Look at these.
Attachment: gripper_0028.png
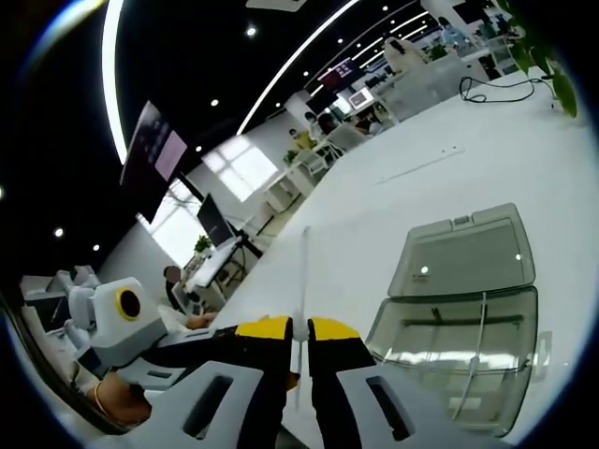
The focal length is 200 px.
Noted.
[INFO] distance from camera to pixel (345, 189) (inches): 27
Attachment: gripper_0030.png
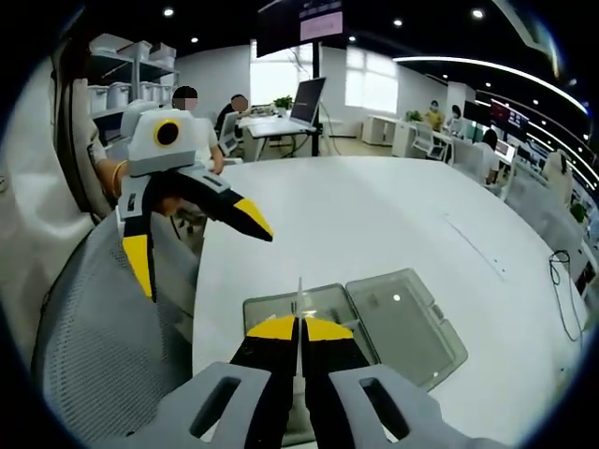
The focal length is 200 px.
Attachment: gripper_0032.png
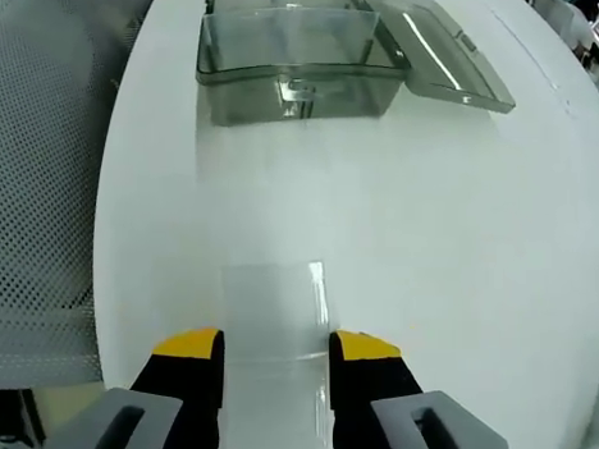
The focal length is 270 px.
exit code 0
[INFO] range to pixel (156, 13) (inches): 8
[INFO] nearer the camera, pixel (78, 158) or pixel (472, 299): pixel (472, 299)
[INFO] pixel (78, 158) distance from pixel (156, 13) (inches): 7
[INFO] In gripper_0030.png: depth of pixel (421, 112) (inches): 165
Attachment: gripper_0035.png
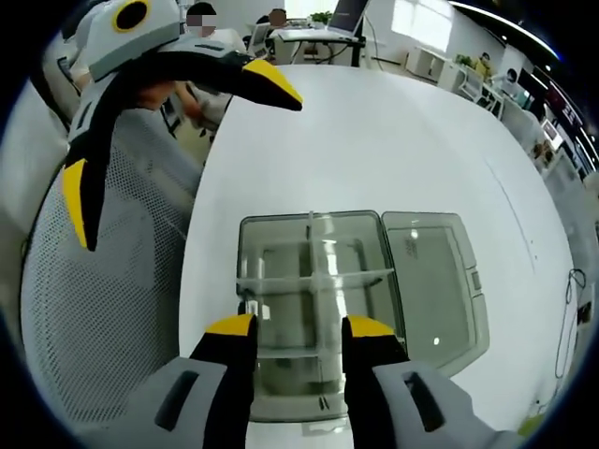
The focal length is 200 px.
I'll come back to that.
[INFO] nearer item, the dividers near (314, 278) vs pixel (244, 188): dividers near (314, 278)
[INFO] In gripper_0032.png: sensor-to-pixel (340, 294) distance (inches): 5
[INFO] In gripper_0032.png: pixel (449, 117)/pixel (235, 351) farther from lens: pixel (449, 117)
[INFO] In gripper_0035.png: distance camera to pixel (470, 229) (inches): 8
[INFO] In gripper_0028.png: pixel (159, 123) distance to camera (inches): 23
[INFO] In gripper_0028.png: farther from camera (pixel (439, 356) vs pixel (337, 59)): pixel (337, 59)
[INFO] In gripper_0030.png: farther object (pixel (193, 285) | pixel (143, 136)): pixel (193, 285)
